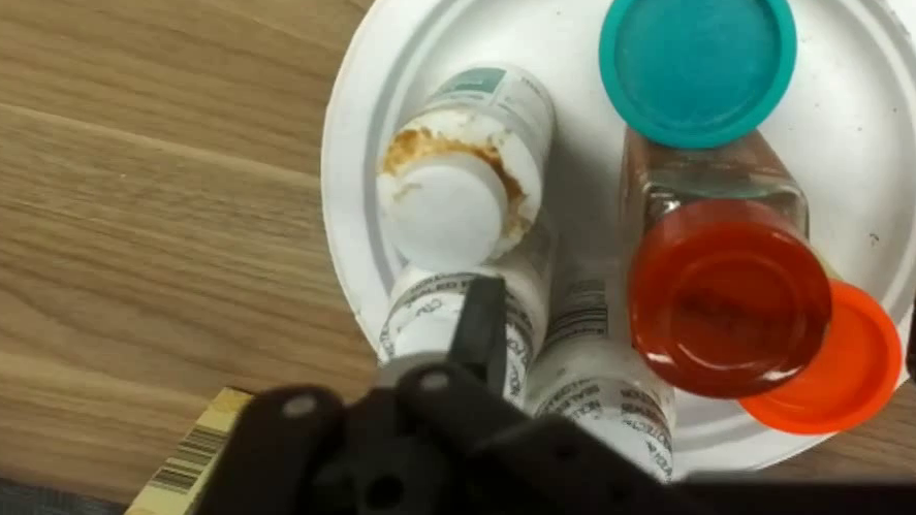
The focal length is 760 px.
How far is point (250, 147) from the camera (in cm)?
26.7
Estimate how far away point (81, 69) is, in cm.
26.0
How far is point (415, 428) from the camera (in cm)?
10.9
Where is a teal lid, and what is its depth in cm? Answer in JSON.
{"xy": [700, 45], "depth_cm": 19.5}
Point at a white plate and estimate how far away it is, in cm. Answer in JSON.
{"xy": [879, 128], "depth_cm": 25.2}
